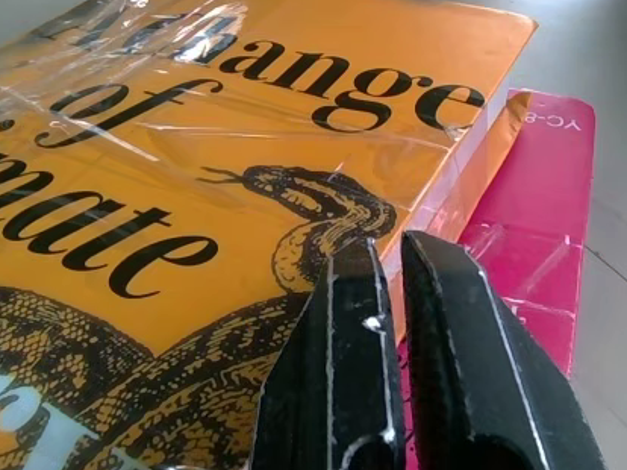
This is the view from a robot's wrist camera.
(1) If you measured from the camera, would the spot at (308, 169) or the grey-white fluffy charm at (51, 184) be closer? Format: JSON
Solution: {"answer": null}
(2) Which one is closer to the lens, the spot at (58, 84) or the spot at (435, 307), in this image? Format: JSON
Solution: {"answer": "spot at (435, 307)"}
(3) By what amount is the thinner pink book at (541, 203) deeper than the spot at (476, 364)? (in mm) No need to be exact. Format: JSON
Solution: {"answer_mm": 99}
